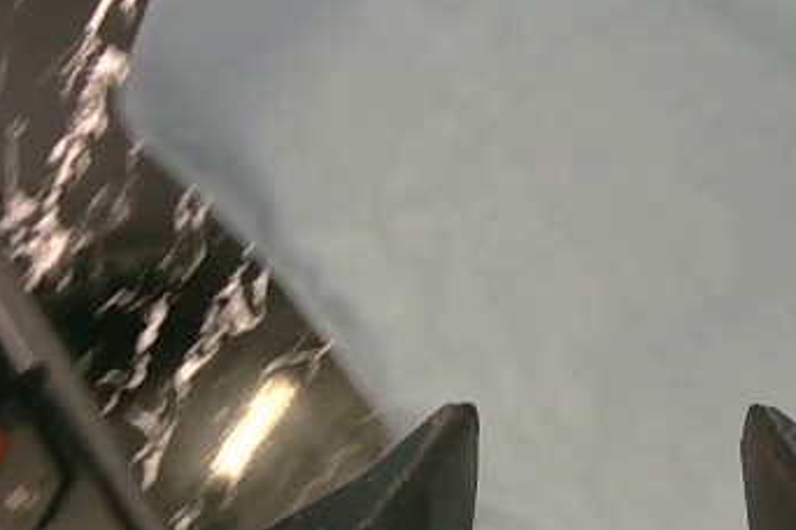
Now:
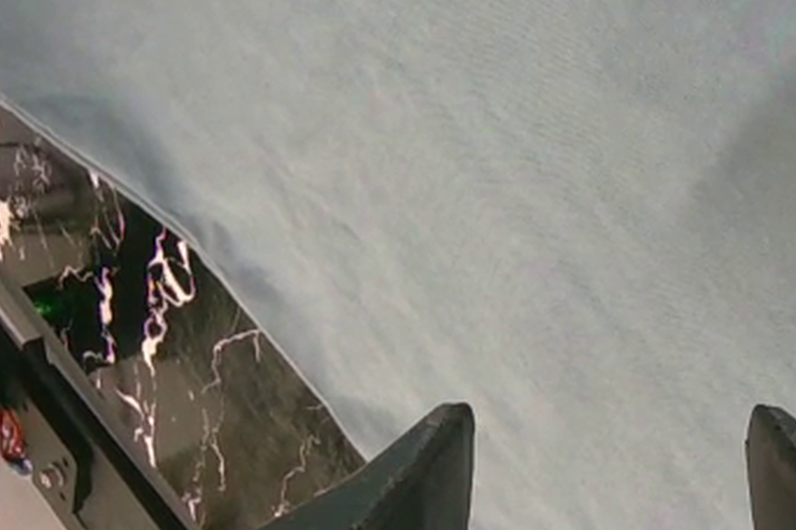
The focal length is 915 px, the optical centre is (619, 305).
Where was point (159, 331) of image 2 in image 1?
[204, 356]
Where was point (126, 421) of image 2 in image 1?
[125, 444]
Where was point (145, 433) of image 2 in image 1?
[151, 452]
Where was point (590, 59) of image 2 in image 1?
[673, 160]
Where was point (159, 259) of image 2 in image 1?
[230, 290]
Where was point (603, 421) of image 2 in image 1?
[633, 419]
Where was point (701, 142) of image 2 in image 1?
[743, 219]
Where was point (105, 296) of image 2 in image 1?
[152, 323]
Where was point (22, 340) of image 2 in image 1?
[26, 366]
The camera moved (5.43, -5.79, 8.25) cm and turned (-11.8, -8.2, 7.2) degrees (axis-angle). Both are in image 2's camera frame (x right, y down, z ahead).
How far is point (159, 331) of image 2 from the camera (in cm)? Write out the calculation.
Match in image 1: (204, 356)
Lens distortion: small
With the camera's turn undone = (204, 356) rotated by (11.8, 8.2, -7.2) degrees = (349, 210)
Disparity in x = 349 − 159 = 190 px
Pixels from centre = 349 − 619 = -270 px
Depth = (focal length × move right − pixels from centre × move ahead) ÷ disparity = (915 × 5.43 − (-270) × 8.25) ÷ 190 = (4968.45 − (-2227.5)) ÷ 190 = 7195.95 ÷ 190 = 37.9 cm
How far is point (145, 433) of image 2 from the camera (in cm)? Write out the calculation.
Match in image 1: (151, 452)
Lens distortion: small
With the camera's turn undone = (151, 452) rotated by (11.8, 8.2, -7.2) degrees = (321, 305)
Disparity in x = 321 − 145 = 176 px
Pixels from centre = 321 − 619 = -298 px
Depth = (focal length × move right − pixels from centre × move ahead) ÷ disparity = (915 × 5.43 − (-298) × 8.25) ÷ 176 = (4968.45 − (-2458.5)) ÷ 176 = 7426.95 ÷ 176 = 42.2 cm
